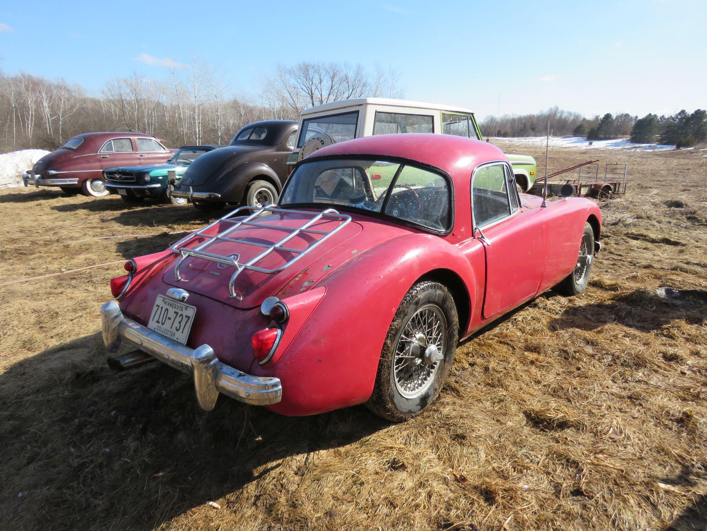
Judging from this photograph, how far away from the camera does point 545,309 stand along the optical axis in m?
3.99

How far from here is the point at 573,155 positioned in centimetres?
3164

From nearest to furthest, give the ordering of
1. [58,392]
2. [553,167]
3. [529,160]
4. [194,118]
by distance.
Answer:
[58,392], [529,160], [553,167], [194,118]

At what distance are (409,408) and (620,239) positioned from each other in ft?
20.2

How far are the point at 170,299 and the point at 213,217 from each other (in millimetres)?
6597

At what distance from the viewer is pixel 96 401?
269 centimetres

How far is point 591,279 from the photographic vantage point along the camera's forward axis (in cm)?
481

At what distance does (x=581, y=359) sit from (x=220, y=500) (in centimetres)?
259

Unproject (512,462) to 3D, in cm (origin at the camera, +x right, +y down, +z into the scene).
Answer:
(79, 98, 207)

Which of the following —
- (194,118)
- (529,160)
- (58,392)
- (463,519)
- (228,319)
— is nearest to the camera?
(463,519)

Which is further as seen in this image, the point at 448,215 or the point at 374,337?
the point at 448,215

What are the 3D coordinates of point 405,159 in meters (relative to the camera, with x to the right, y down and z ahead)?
(0.35, -0.72, 2.85)

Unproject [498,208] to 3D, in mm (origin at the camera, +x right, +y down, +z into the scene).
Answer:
(1140, -446, 3264)

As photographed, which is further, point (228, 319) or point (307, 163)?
point (307, 163)

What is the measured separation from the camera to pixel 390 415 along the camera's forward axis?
227cm

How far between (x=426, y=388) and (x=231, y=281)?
51.2 inches

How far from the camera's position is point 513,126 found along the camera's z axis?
68.9 metres

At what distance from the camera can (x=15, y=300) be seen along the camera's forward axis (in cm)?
449

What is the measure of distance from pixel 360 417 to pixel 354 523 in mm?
738

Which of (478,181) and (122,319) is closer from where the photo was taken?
(122,319)

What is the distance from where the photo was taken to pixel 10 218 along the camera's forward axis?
9867mm

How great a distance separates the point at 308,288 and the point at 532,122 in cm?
7472

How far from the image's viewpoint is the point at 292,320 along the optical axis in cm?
188
